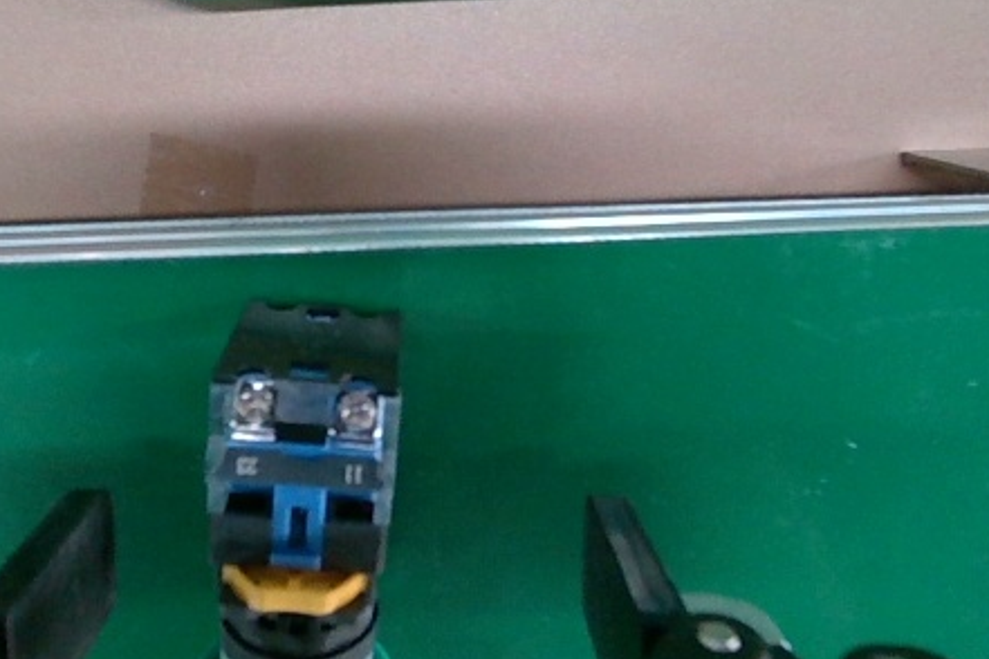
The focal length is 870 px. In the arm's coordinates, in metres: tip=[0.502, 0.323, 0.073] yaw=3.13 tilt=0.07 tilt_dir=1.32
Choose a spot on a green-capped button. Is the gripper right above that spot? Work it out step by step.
Green-capped button: pixel (303, 530)
Spot straight below the gripper: (356, 523)
Gap right in the image ≈ -0.006 m
Gap up in the image ≈ 0.016 m
Image right, in the arm's axes = (cos(yaw), sin(yaw)) = (cos(3.13), sin(3.13)) = (-1.000, 0.012)
Image up, in the arm's axes = (-sin(yaw), cos(yaw)) = (-0.012, -1.000)
Move = gap right × image right + gap up × image up = -0.006 × (-1.000, 0.012) + 0.016 × (-0.012, -1.000) = (0.006, -0.016) m
Target = tip + move = (0.502, 0.323) + (0.006, -0.016) = (0.508, 0.307) m
Length of the move = √(0.006² + (-0.016)²) = 0.017 m
Lined up (within 0.02 m)? 0.017 < 0.02, so yes
